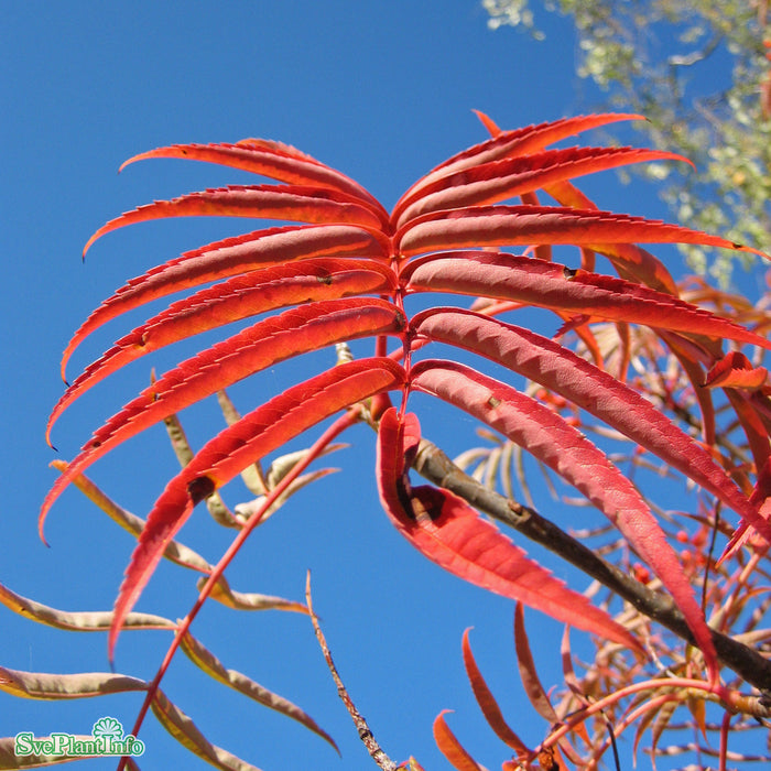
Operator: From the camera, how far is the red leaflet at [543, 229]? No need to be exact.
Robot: 26 centimetres.
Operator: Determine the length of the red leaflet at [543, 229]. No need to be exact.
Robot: 9 centimetres.
